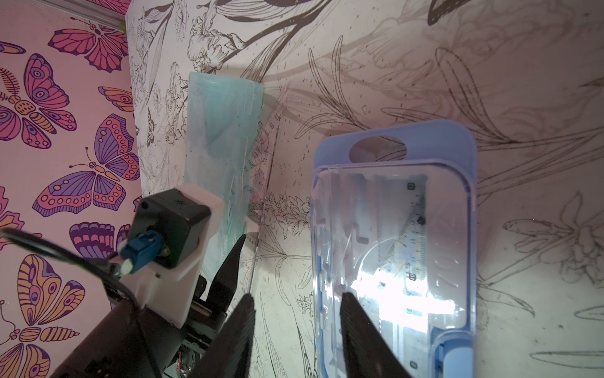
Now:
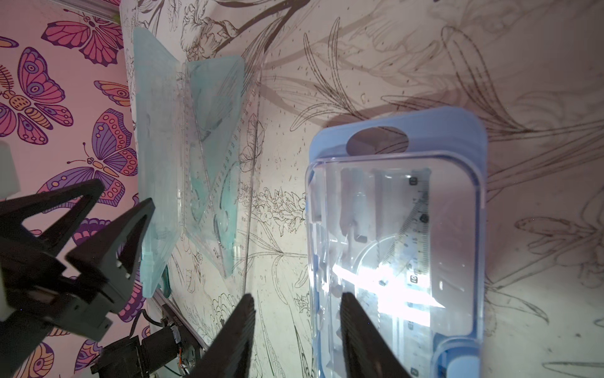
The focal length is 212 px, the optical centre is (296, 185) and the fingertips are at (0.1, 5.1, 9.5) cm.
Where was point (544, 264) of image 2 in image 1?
[530, 262]
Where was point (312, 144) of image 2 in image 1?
[316, 151]
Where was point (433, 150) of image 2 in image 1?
[428, 158]
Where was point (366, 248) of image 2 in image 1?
[367, 248]
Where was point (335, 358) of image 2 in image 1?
[338, 356]
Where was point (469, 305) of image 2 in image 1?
[463, 300]
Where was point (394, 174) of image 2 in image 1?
[394, 180]
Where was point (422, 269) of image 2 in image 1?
[420, 267]
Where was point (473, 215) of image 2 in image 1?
[466, 218]
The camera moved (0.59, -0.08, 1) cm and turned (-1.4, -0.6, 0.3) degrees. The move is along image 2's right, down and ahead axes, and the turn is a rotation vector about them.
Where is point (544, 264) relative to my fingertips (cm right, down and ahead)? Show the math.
Same point in image 1: (530, 262)
Lens distortion: small
Without the rotation = (530, 262) rotated by (1.4, 0.6, -0.3) degrees = (533, 256)
Parallax in x = 533 - 544 = -11 px
Pixels from centre = 533 - 296 = 237 px
Depth = (focal length * move right - pixels from centre * move ahead) / parallax = (212 * 0.59 - 237 * 1) / (-11) = (125.08 - 237) / (-11) = -111.92 / (-11) = 10.2 cm
Right of the camera ~ 12.0 cm
Down from the camera ~ 3.6 cm
From the fingertips = (right, down, depth) - fingertips = (12.0, 3.6, 10.2) - (0.1, 5.1, 9.5) = (11.9, -1.5, 0.7) cm
Would the fingertips close on that exact spot? no
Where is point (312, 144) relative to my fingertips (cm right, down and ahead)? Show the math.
Same point in image 1: (316, 151)
Lens distortion: small
Without the rotation = (316, 151) rotated by (1.4, 0.6, -0.3) degrees = (318, 146)
Parallax in x = 318 - 312 = 6 px, too small to triangulate
Depth by eye ~ 16.1 cm
Right of the camera ~ 1.2 cm
Down from the camera ~ -2.8 cm
From the fingertips = (right, down, depth) - fingertips = (1.2, -2.8, 16.1) - (0.1, 5.1, 9.5) = (1.1, -7.9, 6.6) cm
Would the fingertips close on that exact spot? no
